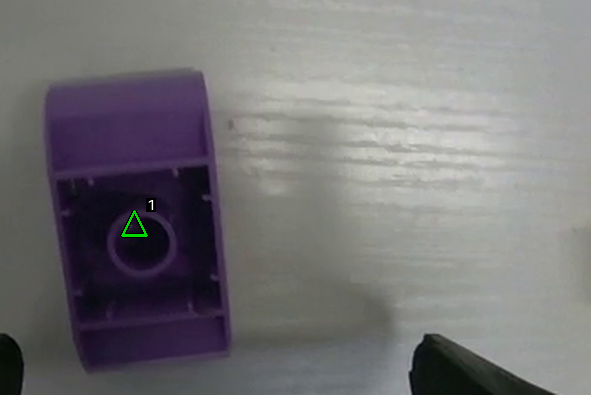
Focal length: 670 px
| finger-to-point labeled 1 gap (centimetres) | 4 |
